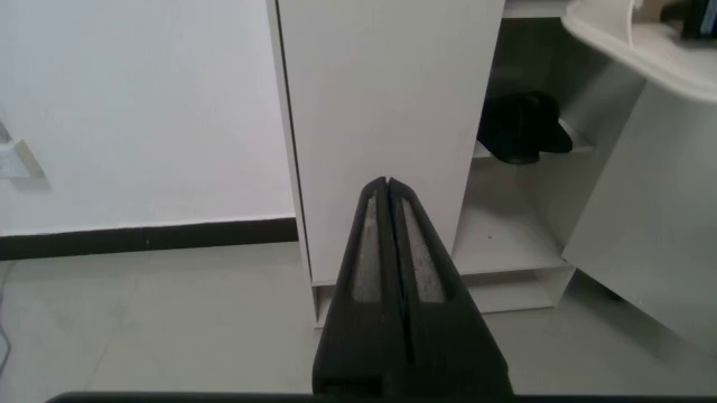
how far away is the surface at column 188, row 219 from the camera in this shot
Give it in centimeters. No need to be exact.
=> The camera is 85cm from the surface at column 188, row 219.
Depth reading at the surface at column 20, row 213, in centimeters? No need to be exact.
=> The depth is 80cm.
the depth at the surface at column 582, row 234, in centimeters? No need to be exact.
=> About 63cm.
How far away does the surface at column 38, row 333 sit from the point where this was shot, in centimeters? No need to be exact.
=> Roughly 73cm from the viewpoint.
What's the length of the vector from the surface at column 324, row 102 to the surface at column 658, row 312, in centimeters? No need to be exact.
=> 60cm or so.
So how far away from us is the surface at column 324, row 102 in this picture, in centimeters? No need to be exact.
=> I'd say 43cm.
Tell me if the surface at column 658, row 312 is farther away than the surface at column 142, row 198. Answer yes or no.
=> no
